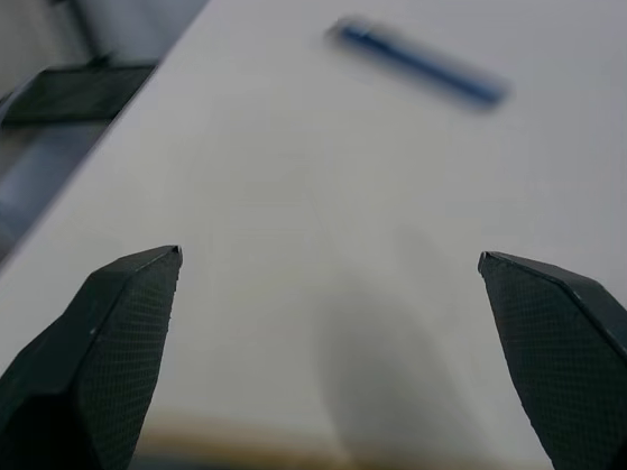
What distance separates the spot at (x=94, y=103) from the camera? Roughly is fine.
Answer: 81 centimetres
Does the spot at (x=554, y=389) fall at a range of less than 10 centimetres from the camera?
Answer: Yes
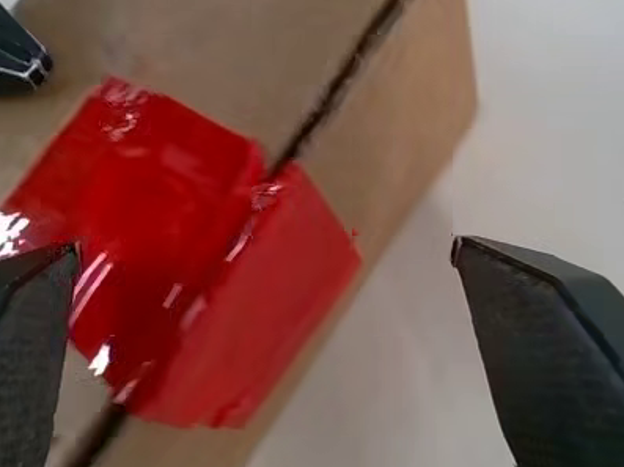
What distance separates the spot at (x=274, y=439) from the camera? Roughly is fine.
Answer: 14 centimetres
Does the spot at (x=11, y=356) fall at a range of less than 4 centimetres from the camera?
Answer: No
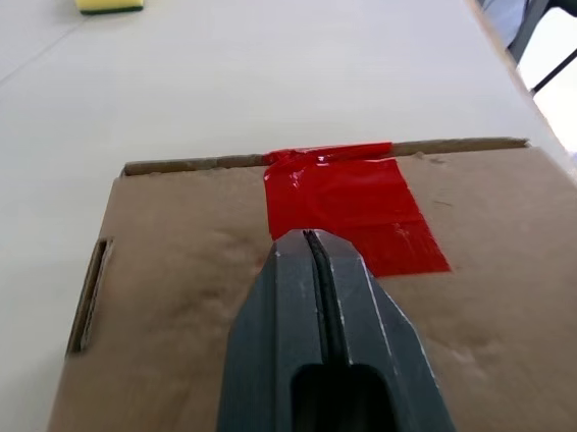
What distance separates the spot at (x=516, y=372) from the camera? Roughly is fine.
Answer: 9 centimetres
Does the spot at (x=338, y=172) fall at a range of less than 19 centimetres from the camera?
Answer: Yes
